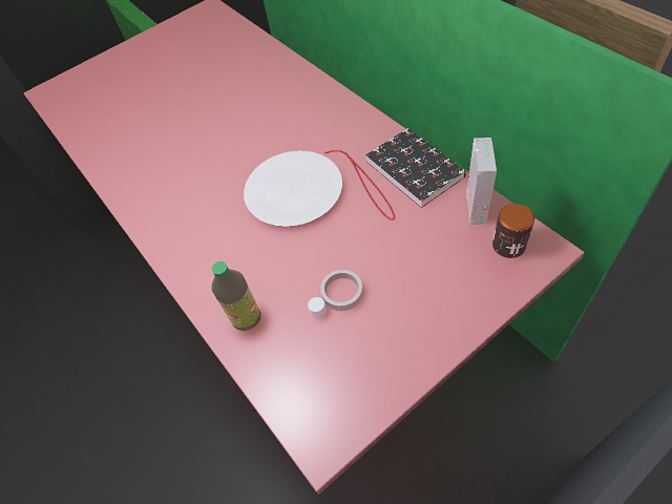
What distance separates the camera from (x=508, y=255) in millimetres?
1170

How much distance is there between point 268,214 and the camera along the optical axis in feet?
4.328

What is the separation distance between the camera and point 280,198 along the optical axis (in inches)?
53.38

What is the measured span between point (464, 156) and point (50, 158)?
5.814ft

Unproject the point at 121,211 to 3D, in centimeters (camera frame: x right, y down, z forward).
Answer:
(-57.4, -10.8, 140.0)

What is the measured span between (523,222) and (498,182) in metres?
0.544

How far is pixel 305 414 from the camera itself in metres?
1.033

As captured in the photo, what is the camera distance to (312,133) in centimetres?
148.8

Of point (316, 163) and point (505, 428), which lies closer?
point (316, 163)

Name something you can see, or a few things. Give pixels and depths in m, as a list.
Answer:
- plate (293, 188): 1.372 m
- book (415, 167): 1.337 m

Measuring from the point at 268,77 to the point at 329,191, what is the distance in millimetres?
546

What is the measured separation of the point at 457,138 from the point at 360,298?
2.446 ft

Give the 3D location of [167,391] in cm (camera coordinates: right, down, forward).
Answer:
(-67.4, 55.7, 209.7)

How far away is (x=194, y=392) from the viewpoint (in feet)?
6.830

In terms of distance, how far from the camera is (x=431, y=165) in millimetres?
1335

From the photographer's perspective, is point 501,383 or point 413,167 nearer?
point 413,167

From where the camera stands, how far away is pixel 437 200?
1300 millimetres
